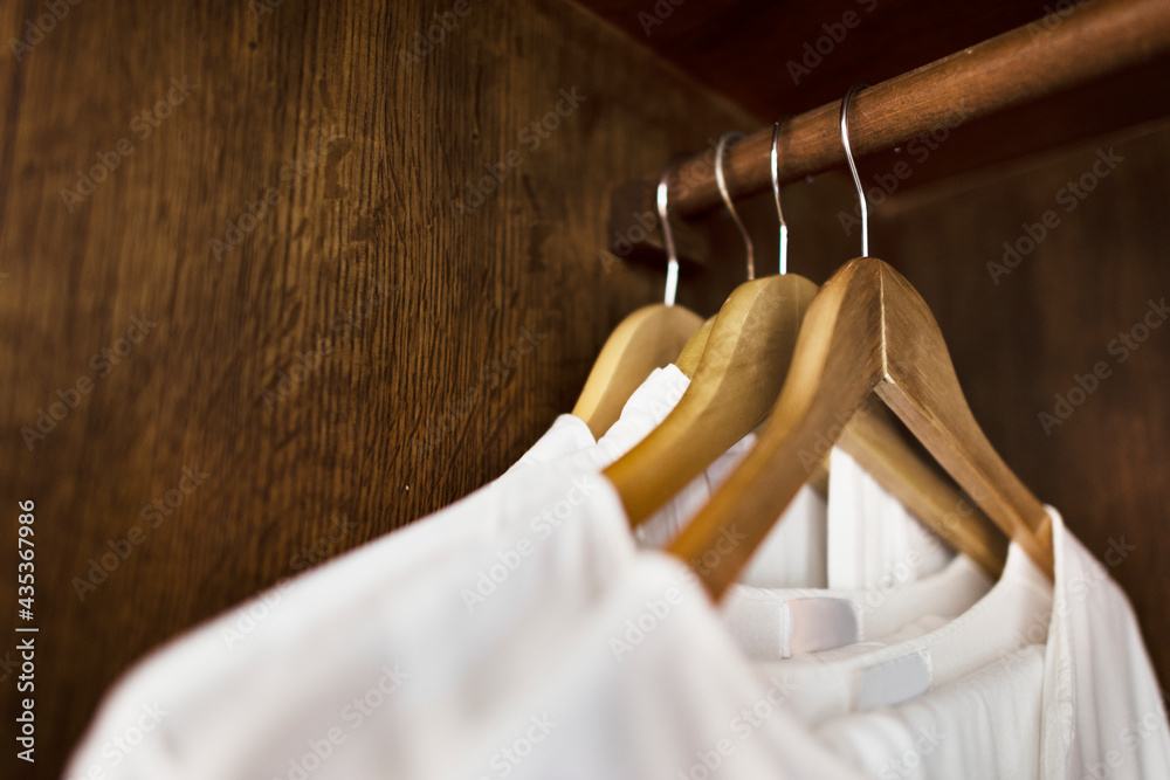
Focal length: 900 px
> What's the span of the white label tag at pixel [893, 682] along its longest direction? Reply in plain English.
0.047 metres.
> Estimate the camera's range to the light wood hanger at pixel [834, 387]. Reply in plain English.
Maybe 0.522 metres.
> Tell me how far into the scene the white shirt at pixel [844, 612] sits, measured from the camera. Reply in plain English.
Somewhere near 0.578 metres.
